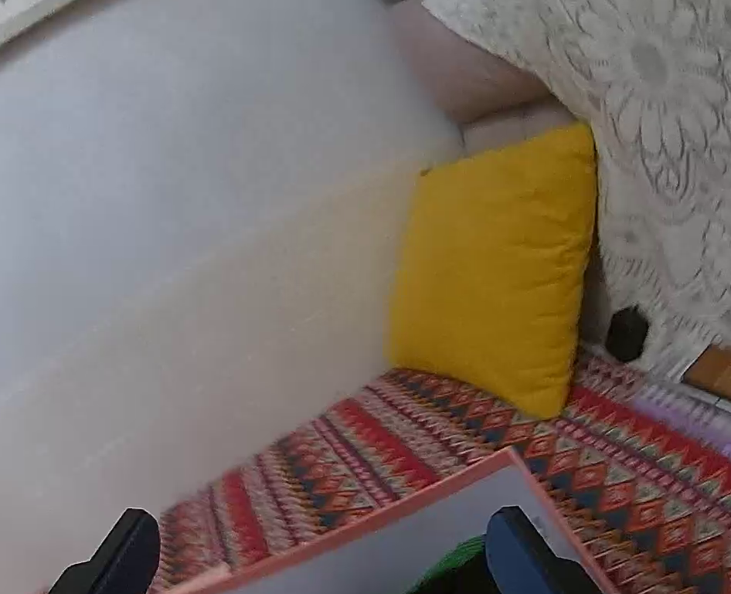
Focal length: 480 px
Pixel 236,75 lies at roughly 73 cm from the camera.
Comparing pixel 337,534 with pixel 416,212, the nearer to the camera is pixel 337,534.
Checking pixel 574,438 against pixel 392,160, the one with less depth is pixel 574,438.
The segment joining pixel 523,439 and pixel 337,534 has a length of 29 cm.
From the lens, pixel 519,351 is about 61 cm away.
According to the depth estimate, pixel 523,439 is 54 cm from the camera.
